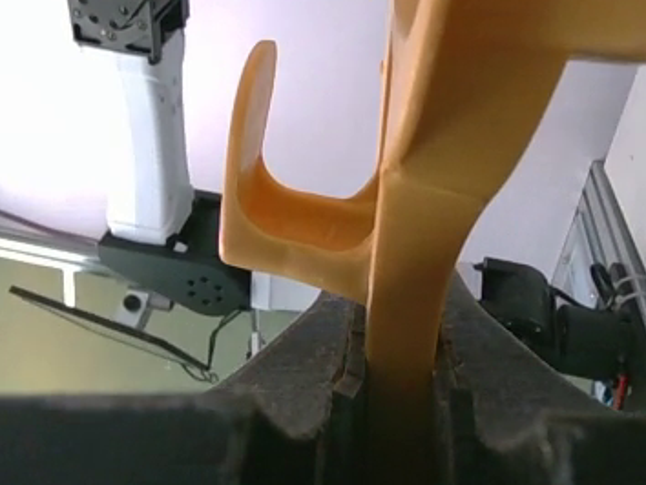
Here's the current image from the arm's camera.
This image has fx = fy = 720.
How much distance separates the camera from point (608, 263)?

Maybe 0.733 meters.

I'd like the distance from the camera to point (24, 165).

It's about 1.004 meters away.

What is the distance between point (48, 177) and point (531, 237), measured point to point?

Somewhere around 0.661 meters.

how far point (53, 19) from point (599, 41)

Straight line: 0.913 meters.

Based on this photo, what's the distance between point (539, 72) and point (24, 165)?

Roughly 1.022 meters.

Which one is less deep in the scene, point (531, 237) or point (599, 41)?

That would be point (599, 41).

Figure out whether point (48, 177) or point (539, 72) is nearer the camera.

Point (539, 72) is nearer.

